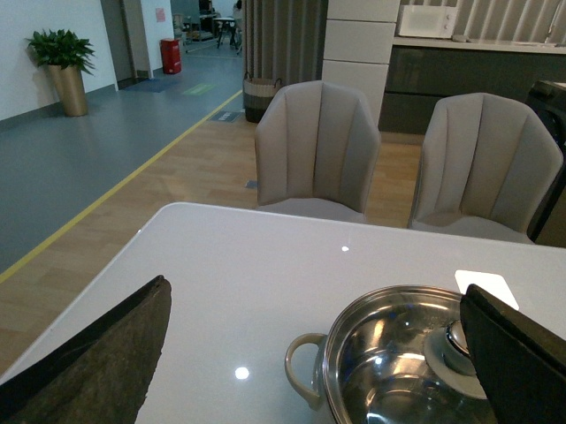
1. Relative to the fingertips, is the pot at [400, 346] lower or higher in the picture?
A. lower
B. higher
A
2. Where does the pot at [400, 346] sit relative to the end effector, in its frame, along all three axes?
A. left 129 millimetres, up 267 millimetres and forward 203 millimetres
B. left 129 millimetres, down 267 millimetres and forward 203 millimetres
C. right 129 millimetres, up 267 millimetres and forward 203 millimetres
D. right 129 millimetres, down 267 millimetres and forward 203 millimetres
D
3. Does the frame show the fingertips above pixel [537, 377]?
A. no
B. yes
B
